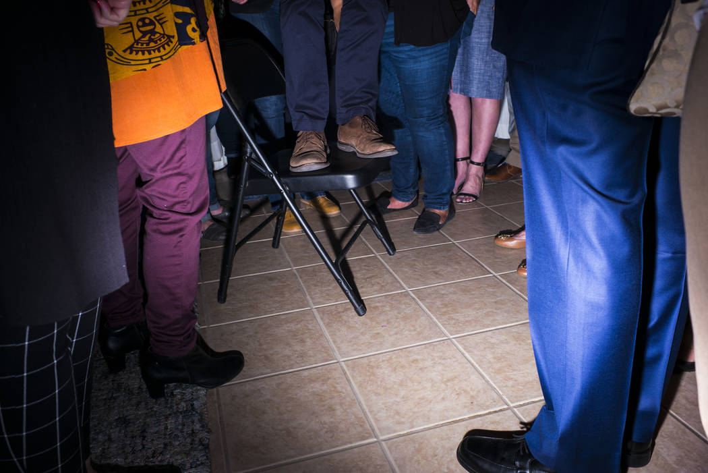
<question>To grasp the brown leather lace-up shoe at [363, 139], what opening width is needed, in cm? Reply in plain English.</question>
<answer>The width across the brown leather lace-up shoe at [363, 139] works out to 12 centimetres.</answer>
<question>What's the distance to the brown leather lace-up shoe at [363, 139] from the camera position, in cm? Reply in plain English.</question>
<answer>The brown leather lace-up shoe at [363, 139] appears at a camera distance of 197 centimetres.</answer>
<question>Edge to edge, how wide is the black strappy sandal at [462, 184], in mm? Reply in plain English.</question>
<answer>The real-world width of the black strappy sandal at [462, 184] is close to 99 millimetres.</answer>
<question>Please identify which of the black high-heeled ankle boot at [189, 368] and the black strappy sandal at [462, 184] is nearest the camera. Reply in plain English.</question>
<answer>Of the black high-heeled ankle boot at [189, 368] and the black strappy sandal at [462, 184], nearest the camera position is the black high-heeled ankle boot.</answer>
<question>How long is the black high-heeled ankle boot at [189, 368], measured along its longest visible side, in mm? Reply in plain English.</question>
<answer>Physically, the black high-heeled ankle boot at [189, 368] is about 257 millimetres in length.</answer>
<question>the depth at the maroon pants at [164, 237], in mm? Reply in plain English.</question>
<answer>From where the picture was taken, the maroon pants at [164, 237] is about 1473 millimetres away.</answer>
